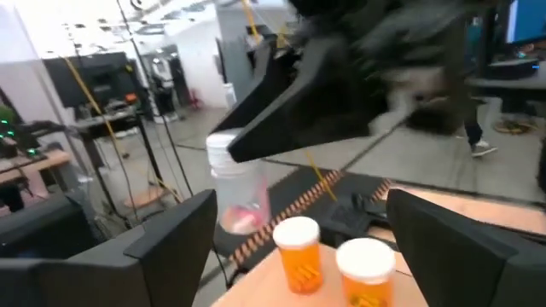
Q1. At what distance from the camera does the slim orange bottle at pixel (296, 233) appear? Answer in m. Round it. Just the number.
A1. 0.27

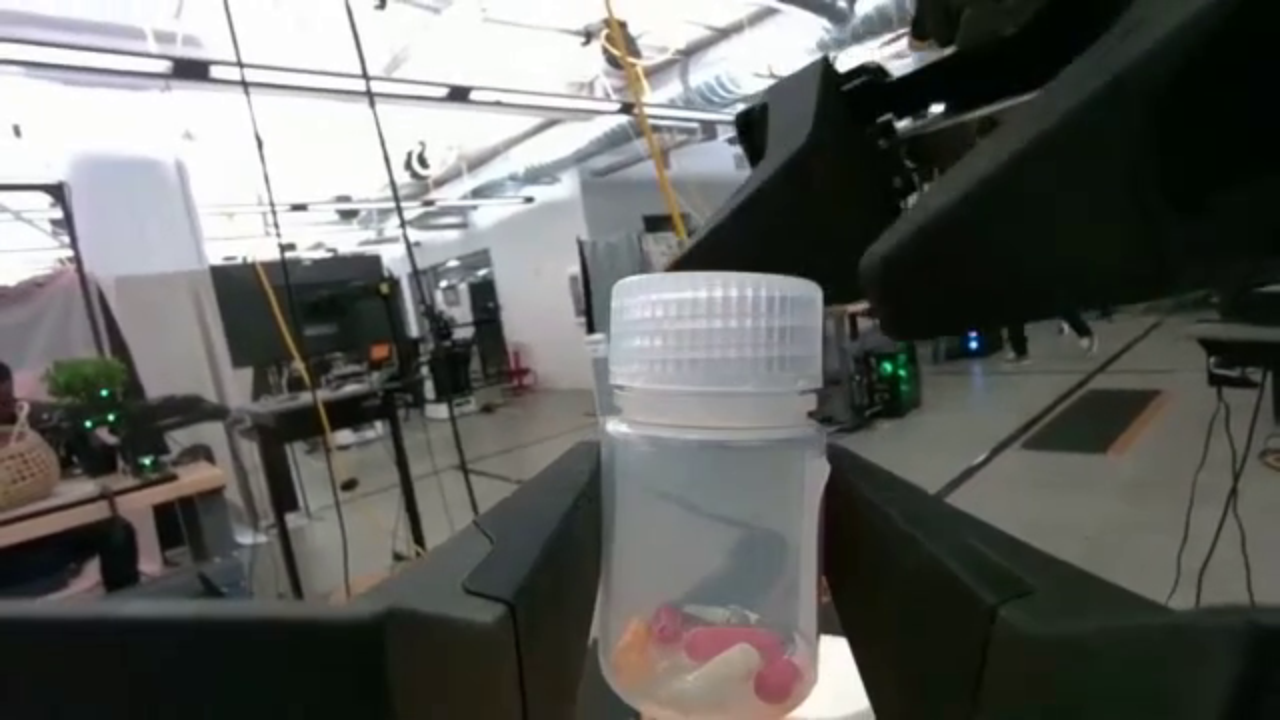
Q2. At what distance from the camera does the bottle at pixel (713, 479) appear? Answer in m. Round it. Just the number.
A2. 0.09

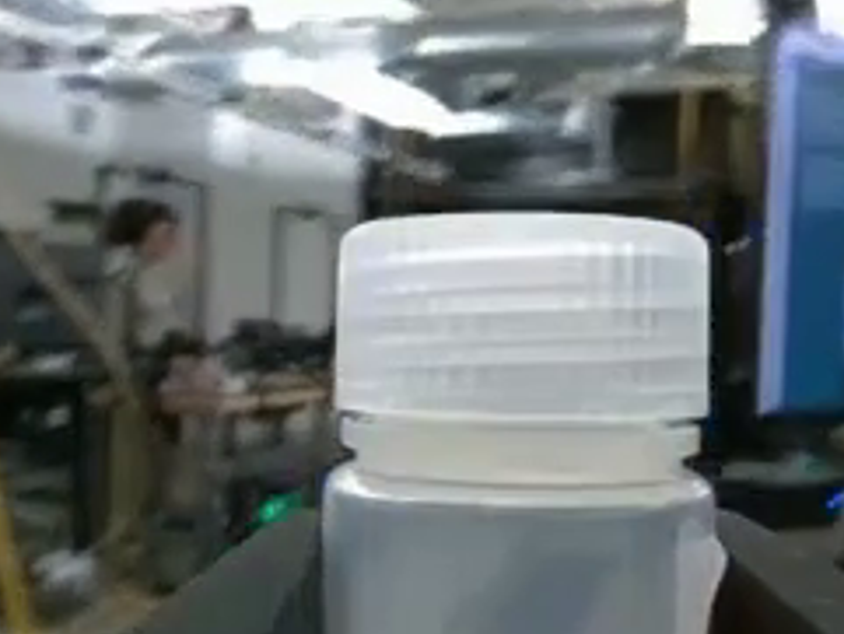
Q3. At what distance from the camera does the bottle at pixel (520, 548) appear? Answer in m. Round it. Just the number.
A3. 0.09

